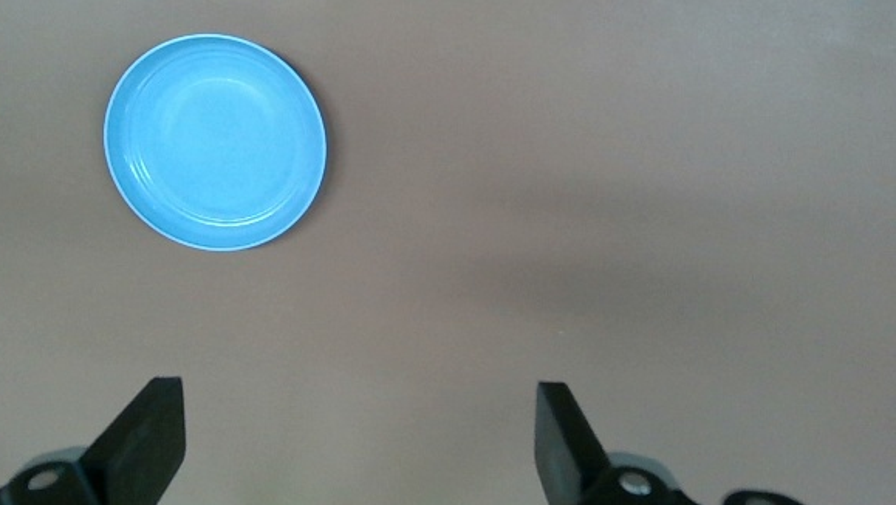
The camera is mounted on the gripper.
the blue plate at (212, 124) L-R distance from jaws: 16.2 centimetres left
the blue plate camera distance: 54.9 centimetres
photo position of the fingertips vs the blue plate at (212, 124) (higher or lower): lower
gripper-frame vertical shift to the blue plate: 6.0 centimetres up
